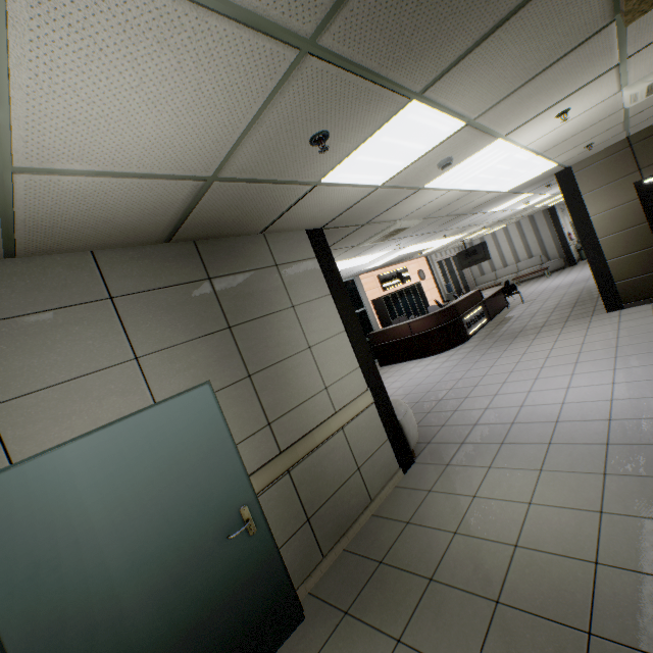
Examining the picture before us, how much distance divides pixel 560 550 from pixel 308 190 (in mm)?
3429

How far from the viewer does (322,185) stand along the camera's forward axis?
2918 millimetres

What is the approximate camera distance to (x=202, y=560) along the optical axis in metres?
2.26

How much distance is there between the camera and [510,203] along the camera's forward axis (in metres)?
9.29

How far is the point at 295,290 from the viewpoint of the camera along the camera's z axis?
3.69 m

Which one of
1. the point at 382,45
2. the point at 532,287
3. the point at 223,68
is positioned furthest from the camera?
the point at 532,287

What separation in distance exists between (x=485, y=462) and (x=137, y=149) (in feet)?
13.8

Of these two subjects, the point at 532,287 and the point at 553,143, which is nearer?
the point at 553,143

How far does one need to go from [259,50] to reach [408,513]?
3836 millimetres

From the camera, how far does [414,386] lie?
7.49 m

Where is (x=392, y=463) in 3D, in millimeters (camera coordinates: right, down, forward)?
(813, 1696, 4035)

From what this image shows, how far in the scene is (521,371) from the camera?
231 inches

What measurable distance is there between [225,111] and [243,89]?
0.15 m

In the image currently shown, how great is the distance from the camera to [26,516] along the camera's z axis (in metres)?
1.80

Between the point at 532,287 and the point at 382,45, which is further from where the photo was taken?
the point at 532,287

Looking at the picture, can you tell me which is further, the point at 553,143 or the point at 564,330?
the point at 564,330

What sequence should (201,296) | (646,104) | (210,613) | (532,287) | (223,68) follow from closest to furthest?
(223,68) → (210,613) → (201,296) → (646,104) → (532,287)

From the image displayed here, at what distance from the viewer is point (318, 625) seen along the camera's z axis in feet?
8.26

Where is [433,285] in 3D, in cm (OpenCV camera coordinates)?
(545, -211, 1670)

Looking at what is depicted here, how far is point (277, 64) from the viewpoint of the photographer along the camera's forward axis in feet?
4.69

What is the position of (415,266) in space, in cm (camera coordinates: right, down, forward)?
(437, -292, 1598)

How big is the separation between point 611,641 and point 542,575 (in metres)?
0.48

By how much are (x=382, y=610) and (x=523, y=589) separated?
1.01m
